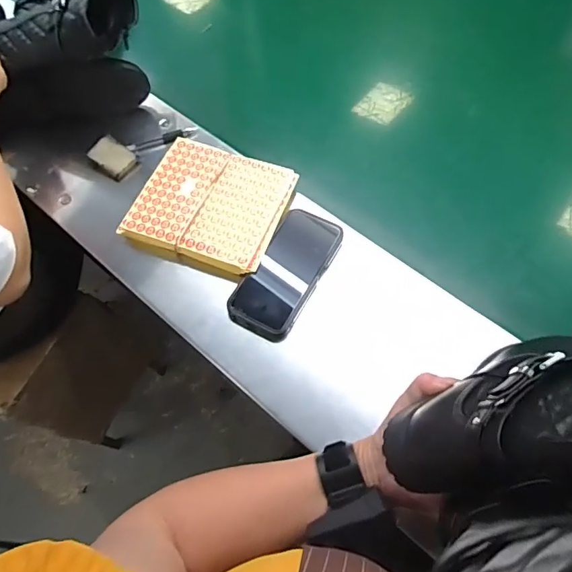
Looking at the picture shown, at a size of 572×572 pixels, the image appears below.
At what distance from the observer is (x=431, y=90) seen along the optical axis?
4.311ft

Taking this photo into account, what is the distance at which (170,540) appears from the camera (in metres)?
0.39

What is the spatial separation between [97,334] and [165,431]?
0.43 meters

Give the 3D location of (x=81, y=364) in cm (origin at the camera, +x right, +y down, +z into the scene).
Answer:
(-39.7, 15.2, 91.9)

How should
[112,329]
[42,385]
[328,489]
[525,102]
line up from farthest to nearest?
[525,102] > [112,329] > [42,385] > [328,489]

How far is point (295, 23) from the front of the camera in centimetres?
152.1

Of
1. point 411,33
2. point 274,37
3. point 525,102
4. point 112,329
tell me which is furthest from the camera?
point 274,37

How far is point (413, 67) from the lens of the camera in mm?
1396

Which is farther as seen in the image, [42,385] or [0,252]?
[42,385]

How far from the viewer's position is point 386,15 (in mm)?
1383

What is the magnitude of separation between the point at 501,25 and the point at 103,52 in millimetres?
926

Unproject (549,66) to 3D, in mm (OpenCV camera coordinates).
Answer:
(628, -522, 1113)

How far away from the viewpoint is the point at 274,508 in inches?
16.49

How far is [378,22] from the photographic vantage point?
1.41m

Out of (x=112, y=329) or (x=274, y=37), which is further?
(x=274, y=37)

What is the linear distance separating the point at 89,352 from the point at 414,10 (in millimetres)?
1255

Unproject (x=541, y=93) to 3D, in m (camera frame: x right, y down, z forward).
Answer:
(0.628, -0.474, 1.148)

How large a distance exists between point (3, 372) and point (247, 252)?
527 mm

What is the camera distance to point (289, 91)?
1.70 m

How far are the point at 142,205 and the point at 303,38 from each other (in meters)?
1.20

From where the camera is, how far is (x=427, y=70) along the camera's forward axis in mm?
1326

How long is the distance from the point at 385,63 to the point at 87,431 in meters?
1.34

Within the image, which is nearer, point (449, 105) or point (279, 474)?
point (279, 474)
